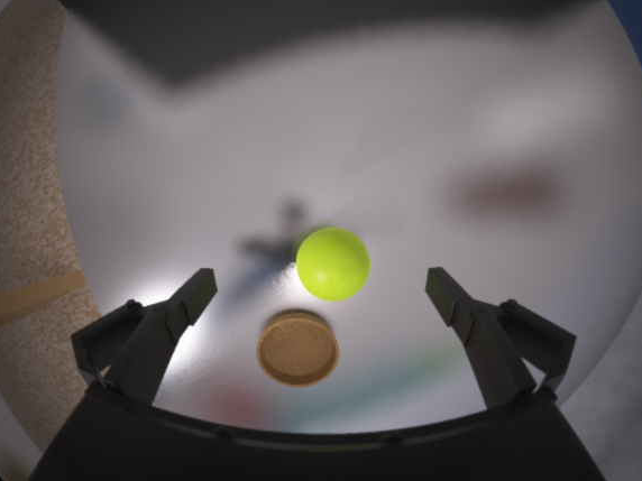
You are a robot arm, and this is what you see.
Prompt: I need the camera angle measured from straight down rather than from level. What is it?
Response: Approx. 8 degrees.

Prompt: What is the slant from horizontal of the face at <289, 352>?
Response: Approx. 0 degrees.

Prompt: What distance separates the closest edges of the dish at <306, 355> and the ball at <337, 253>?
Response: Approx. 2.7 cm.

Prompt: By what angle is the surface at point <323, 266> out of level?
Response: Approx. 23 degrees.

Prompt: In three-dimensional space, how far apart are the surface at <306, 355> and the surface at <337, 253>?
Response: Approx. 12.2 cm.

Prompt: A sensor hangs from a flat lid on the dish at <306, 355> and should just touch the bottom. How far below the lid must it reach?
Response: Approx. 1.4 cm.

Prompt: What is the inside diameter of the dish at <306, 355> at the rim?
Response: Approx. 6.9 cm.

